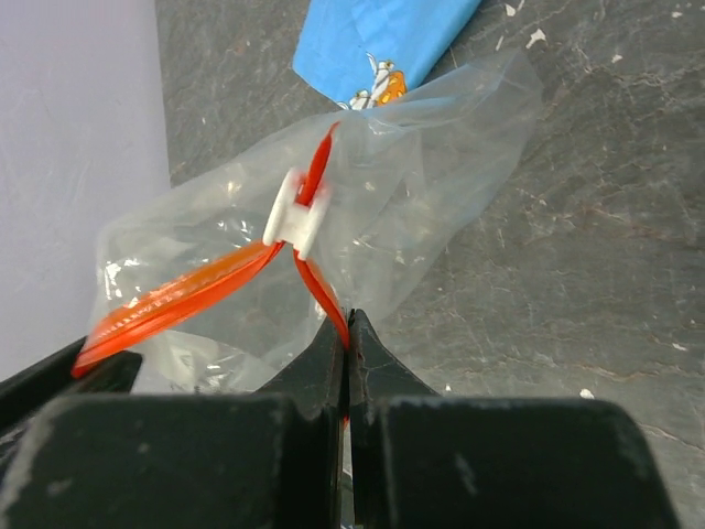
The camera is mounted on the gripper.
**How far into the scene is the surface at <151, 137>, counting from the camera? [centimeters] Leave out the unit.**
74.1

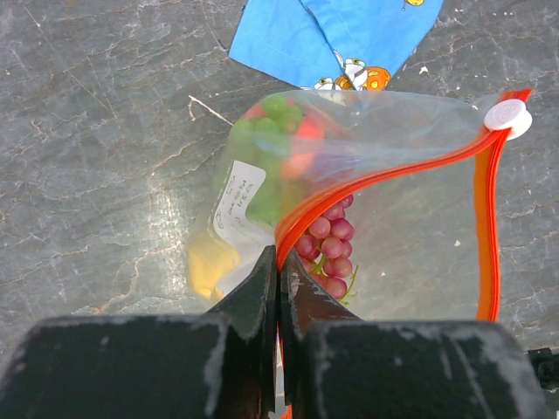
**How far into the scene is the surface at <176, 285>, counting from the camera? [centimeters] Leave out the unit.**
35.9

